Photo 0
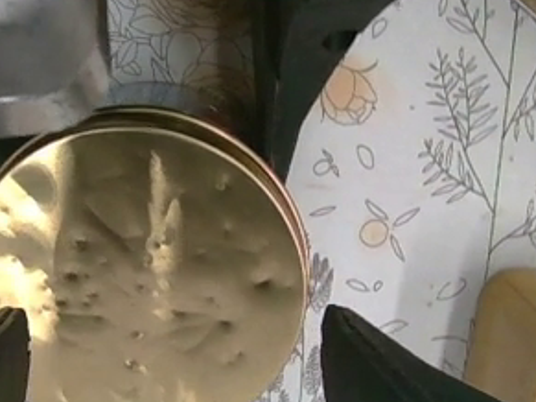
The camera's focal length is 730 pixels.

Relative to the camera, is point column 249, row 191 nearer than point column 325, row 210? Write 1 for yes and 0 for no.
1

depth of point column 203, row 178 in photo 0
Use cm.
16.1 cm

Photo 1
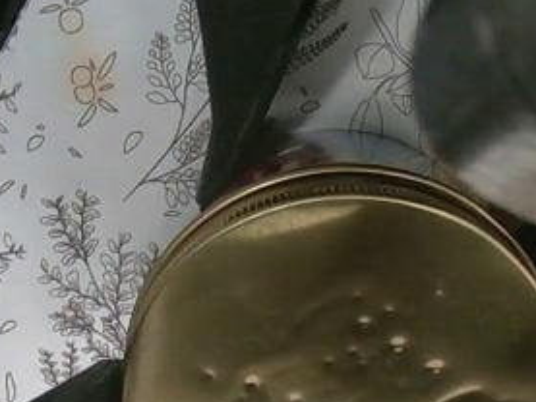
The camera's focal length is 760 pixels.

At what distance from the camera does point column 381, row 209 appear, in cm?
12.5 cm

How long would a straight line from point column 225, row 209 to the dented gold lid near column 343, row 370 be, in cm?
3.5 cm

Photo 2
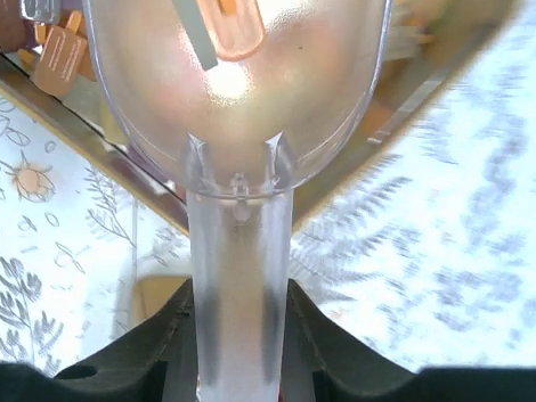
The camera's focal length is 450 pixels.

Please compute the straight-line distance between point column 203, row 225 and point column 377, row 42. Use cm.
5.2 cm

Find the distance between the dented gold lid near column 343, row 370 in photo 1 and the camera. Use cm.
13.1 cm

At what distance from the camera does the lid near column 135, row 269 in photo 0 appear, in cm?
16.6 cm

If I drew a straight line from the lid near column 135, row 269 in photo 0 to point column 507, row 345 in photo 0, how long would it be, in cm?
12.4 cm

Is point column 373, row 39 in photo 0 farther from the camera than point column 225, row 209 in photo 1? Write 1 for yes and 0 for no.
1

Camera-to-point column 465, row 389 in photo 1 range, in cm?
13.1 cm

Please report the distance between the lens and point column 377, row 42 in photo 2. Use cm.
9.0 cm

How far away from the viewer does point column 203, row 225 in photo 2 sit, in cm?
10.1 cm

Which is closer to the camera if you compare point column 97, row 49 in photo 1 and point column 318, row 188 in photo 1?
point column 318, row 188 in photo 1

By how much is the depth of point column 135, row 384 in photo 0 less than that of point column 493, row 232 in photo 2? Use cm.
16.9 cm

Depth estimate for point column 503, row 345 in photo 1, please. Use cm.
12.9 cm

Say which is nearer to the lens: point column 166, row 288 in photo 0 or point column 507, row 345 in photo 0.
point column 166, row 288 in photo 0

